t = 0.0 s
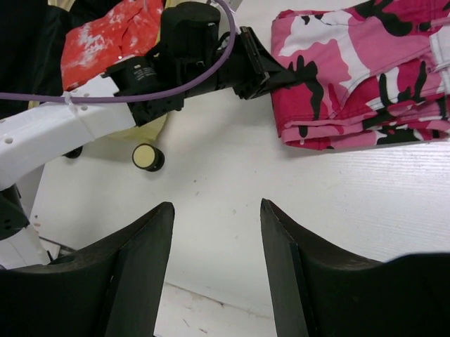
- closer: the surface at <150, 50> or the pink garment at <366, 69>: the surface at <150, 50>
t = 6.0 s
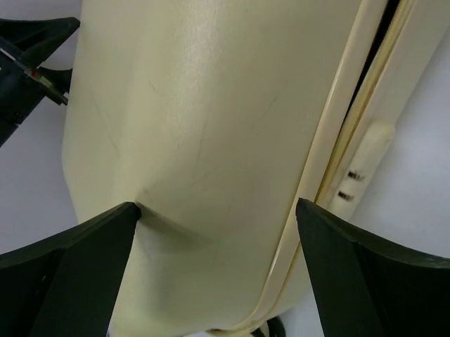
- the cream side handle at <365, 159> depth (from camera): 16.8 cm
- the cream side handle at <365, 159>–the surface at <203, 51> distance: 11.4 cm
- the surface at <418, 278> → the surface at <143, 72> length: 14.1 cm
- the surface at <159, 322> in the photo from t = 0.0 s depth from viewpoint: 53.1 cm
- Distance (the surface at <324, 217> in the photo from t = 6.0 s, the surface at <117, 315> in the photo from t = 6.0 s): 13.5 cm
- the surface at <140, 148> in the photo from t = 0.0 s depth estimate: 57.3 cm
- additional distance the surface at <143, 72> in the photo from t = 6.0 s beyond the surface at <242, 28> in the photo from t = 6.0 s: 2.4 cm
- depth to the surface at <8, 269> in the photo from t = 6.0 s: 6.3 cm
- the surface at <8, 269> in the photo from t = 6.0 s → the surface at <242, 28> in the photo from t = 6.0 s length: 11.7 cm
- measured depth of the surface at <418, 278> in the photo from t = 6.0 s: 5.5 cm
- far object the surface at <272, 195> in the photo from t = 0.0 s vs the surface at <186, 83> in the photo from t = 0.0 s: the surface at <272, 195> in the photo from t = 0.0 s
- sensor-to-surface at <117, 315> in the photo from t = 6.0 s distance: 16.4 cm
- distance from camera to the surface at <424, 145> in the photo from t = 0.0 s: 40.4 cm
